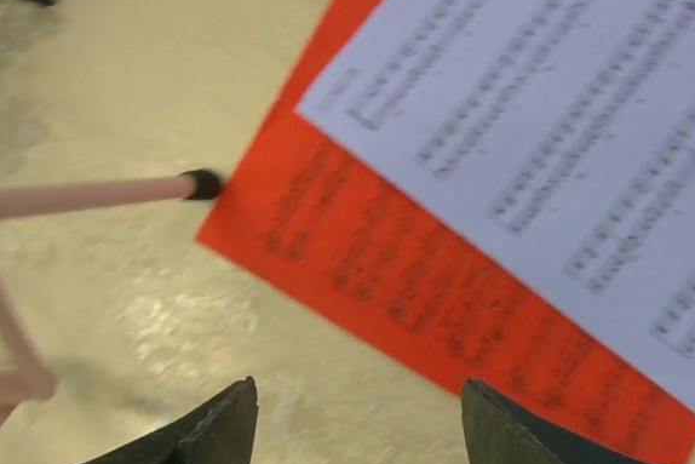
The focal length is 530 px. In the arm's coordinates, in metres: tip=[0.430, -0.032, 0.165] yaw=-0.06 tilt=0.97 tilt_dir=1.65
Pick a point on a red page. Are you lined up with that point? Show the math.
Red page: pixel (312, 222)
Where the gripper would land if lowered vertically: (412, 388)
Error right in the image ≈ -0.057 m
Error up in the image ≈ 0.097 m
Image right, in the arm's axes = (cos(yaw), sin(yaw)) = (cos(-0.06), sin(-0.06)) = (0.998, -0.060)
Image up, in the arm's axes = (-sin(yaw), cos(yaw)) = (0.060, 0.998)
Move = error right × image right + error up × image up = -0.057 × (0.998, -0.060) + 0.097 × (0.060, 0.998) = (-0.051, 0.100) m
Goal = tip + move = (0.430, -0.032) + (-0.051, 0.100) = (0.379, 0.068) m
Distance to move = √((-0.051)² + 0.100²) = 0.112 m
Lined up (within 0.02 m)? 0.112 ≥ 0.02, so no
